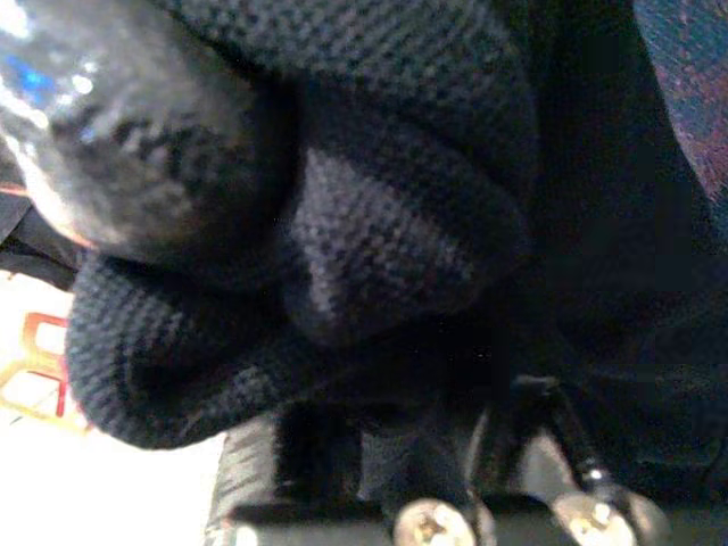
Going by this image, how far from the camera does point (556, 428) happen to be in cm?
6.2

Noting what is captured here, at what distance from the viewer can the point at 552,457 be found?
0.199 feet

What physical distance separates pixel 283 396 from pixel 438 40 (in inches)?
1.61

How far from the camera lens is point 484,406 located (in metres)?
0.067

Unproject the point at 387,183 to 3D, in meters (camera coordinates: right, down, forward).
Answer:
(0.002, -0.009, 0.049)

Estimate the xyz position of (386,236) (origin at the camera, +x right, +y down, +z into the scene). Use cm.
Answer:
(0.2, -0.3, 4.8)

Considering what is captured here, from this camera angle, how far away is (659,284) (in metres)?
0.087

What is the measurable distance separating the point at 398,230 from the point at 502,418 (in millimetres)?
35

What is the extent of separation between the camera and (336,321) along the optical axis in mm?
50

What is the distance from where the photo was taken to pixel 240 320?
1.95 inches

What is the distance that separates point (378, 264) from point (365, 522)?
0.103 ft

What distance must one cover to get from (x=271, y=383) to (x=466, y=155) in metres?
0.033

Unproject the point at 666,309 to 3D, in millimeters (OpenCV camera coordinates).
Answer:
(59, 8, 90)

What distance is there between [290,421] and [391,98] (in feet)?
0.134

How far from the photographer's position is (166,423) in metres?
0.050

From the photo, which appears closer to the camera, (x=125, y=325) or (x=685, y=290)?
(x=125, y=325)

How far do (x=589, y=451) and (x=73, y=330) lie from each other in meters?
0.063

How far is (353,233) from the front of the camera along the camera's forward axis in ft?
0.157

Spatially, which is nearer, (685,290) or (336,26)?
(336,26)

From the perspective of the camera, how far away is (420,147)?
4.7 centimetres

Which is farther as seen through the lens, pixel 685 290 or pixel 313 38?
pixel 685 290
